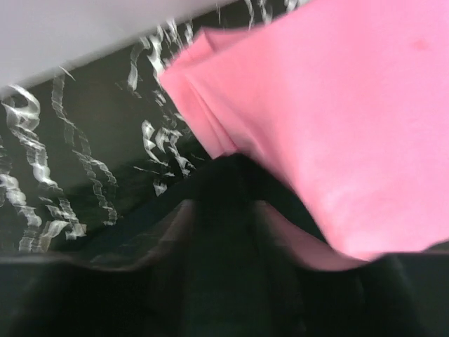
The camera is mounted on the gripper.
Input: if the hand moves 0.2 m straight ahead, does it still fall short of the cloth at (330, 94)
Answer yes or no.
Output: No.
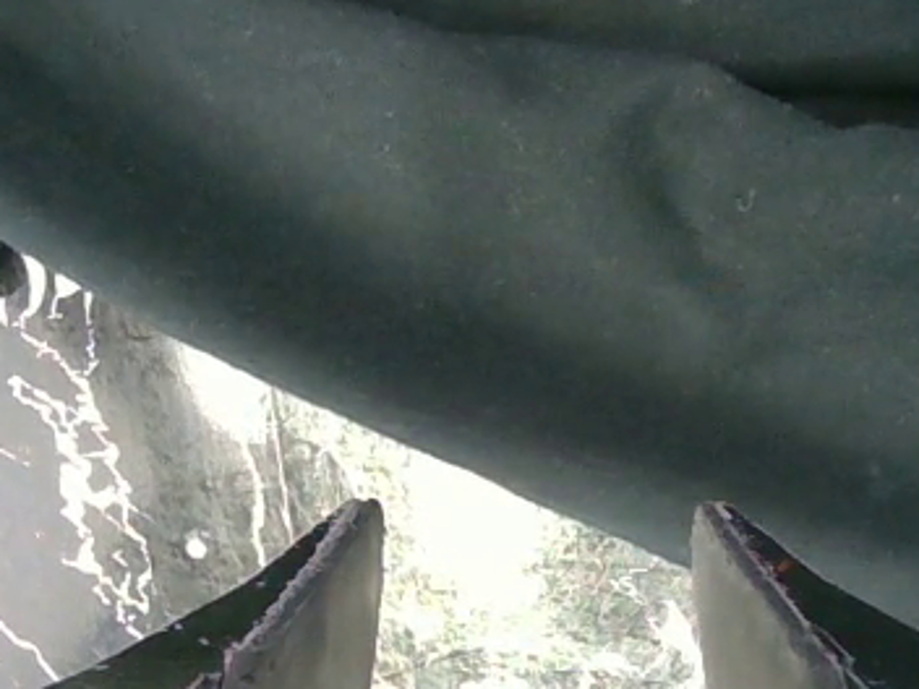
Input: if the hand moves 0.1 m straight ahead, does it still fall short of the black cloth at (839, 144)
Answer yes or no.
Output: No.
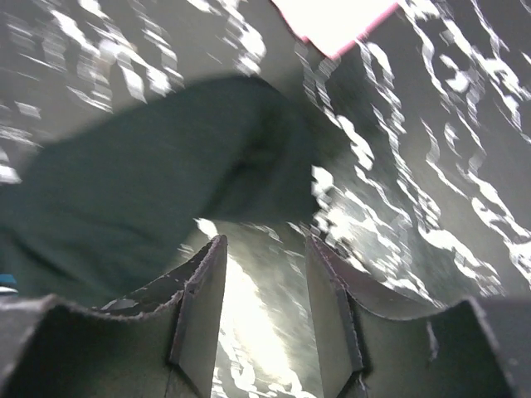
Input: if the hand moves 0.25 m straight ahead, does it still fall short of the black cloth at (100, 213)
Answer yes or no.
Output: No.
